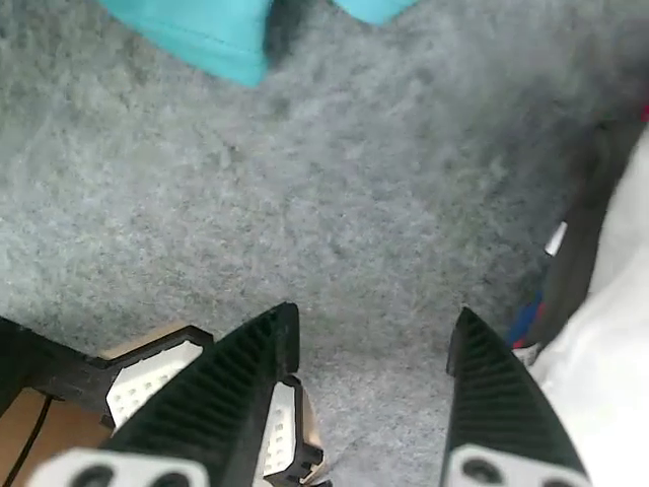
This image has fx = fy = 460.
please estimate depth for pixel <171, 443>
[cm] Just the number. 8
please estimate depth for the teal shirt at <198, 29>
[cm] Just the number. 14
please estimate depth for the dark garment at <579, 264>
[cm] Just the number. 15
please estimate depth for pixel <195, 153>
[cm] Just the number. 19
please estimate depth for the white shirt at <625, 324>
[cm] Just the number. 14
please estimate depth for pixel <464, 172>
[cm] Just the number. 19
